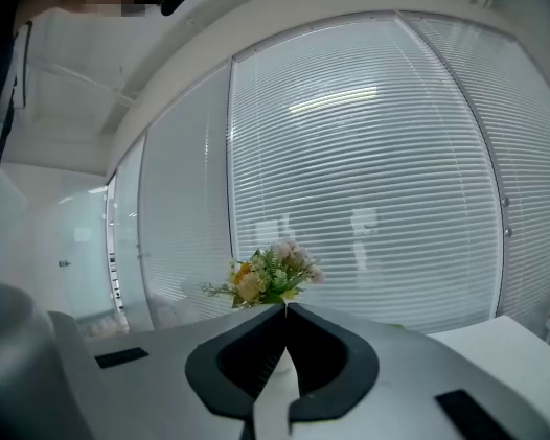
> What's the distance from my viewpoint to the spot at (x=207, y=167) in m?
roughly 0.755m
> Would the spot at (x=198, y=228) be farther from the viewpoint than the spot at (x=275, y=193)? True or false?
true
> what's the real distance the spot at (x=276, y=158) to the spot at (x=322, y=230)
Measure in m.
roughly 0.326m
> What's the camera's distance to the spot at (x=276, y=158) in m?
roughly 0.592m
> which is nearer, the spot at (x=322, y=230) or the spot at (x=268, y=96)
the spot at (x=322, y=230)
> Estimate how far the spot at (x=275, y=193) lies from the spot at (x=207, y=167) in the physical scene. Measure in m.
roughly 0.413m
